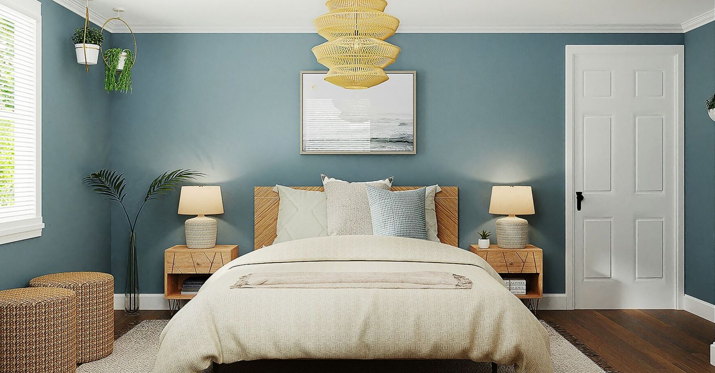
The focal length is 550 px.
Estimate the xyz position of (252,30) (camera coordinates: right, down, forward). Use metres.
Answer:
(-0.92, -1.38, 4.85)

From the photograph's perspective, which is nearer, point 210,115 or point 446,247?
point 446,247

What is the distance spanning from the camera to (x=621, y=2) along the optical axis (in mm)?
4207

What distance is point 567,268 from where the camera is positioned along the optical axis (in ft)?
16.0

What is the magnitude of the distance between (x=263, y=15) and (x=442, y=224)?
232 cm

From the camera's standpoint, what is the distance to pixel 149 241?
487 cm

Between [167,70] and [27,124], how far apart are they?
1476mm

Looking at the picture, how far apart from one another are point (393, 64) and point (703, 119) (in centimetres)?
265

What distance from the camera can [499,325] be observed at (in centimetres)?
269

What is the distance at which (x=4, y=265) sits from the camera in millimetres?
3359

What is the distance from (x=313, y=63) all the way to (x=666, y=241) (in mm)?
3512

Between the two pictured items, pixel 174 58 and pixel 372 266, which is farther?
pixel 174 58

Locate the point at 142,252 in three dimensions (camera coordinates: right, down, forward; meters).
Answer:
(-1.91, 0.59, 4.89)

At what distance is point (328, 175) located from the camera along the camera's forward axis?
16.1 feet

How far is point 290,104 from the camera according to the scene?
486 centimetres

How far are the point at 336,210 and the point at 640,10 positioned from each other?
293 centimetres

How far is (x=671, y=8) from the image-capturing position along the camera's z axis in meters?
4.35

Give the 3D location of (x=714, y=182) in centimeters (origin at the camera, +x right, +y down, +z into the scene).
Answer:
(291, -3, 447)

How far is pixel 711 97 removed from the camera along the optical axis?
14.6 feet

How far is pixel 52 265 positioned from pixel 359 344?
8.21 feet
